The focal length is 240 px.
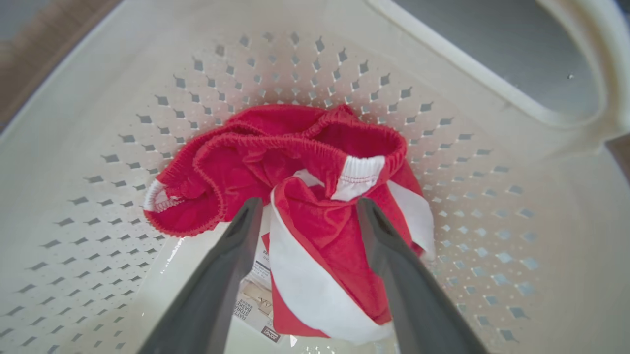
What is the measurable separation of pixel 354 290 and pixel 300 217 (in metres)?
0.058

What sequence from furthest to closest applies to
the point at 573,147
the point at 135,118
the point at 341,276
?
the point at 341,276
the point at 135,118
the point at 573,147

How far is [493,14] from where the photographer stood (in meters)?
0.271

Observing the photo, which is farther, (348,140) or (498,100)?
(348,140)

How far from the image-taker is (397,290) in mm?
67

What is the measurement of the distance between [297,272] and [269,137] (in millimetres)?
87

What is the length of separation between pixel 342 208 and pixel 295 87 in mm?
87

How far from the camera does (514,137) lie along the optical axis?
3.92 inches

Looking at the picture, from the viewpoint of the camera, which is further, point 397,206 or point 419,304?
point 397,206

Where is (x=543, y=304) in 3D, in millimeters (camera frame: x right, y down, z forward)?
(106, 54, 105)

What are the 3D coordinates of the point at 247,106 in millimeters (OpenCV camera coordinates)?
(-52, -62, 181)

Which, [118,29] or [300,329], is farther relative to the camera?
[300,329]

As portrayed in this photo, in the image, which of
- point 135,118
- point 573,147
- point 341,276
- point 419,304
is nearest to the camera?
point 419,304

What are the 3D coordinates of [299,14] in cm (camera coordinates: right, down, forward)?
(-0.7, -7.9, 10.6)

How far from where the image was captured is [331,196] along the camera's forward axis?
0.487ft

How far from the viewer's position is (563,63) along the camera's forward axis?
10.77 inches

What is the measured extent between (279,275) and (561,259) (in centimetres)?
14.7

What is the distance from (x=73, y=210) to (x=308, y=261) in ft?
0.440

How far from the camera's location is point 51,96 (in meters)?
0.086

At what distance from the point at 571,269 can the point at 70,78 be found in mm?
222

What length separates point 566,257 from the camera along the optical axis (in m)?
0.099

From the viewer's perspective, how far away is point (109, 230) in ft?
0.511

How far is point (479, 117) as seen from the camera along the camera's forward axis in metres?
0.104
